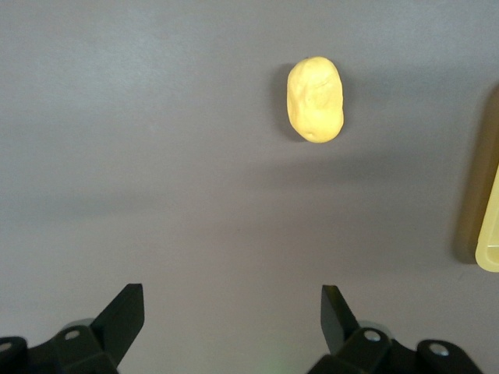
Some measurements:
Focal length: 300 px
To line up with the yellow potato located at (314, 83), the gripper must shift right.
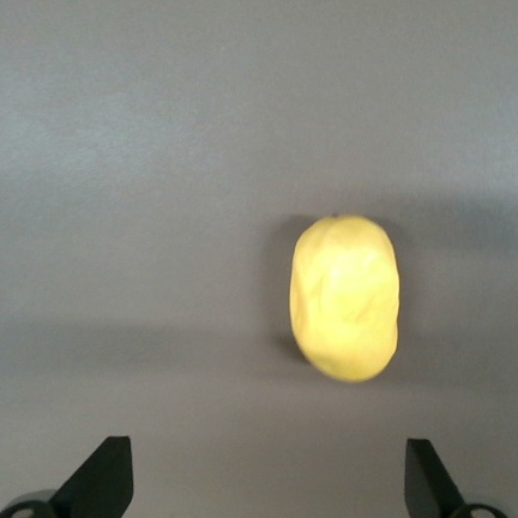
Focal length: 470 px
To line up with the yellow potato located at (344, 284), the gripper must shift right.
